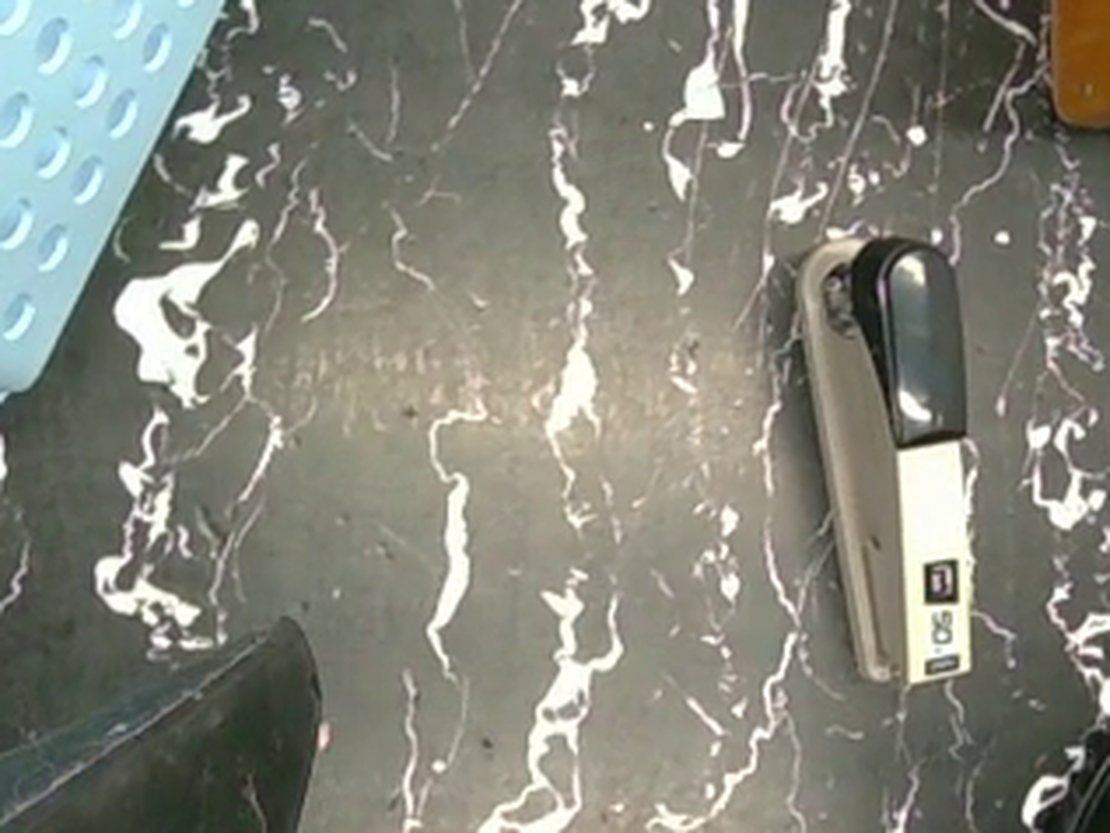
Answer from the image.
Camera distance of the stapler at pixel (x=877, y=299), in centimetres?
Somewhere near 42.1 centimetres.
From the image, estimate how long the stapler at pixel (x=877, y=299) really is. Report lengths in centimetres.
It's 14.3 centimetres long.
